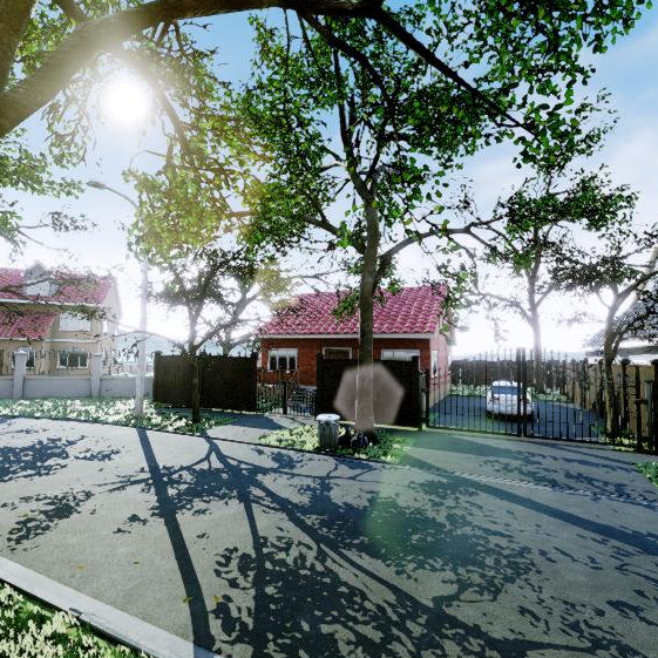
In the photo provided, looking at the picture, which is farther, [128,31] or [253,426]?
[253,426]

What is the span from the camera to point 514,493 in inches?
303

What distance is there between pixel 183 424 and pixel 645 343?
18.5 meters

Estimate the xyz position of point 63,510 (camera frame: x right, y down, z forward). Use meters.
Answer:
(-4.48, 3.07, 6.14)

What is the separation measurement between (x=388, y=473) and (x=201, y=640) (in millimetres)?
5915

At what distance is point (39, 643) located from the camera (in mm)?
3276

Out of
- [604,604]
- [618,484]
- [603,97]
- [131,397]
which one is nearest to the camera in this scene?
[604,604]

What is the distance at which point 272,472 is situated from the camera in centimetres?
857

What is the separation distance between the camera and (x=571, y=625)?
3.86 metres

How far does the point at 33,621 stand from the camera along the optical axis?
140 inches

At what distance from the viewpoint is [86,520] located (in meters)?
5.82

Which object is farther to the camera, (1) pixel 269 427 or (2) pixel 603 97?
(2) pixel 603 97

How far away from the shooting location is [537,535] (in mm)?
5838

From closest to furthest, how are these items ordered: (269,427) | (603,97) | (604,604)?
(604,604)
(269,427)
(603,97)

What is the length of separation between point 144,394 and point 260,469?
16.4 m

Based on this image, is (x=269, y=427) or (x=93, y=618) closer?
(x=93, y=618)

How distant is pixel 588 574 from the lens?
481 centimetres

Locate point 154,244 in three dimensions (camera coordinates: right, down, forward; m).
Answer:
(-3.45, -1.65, 7.28)

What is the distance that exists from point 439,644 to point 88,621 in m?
3.41

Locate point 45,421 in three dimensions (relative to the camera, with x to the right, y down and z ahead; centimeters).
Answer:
(-1088, 356, 1395)

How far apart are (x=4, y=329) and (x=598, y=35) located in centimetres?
3498

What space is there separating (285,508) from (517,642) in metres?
3.89

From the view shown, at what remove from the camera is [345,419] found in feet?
47.7
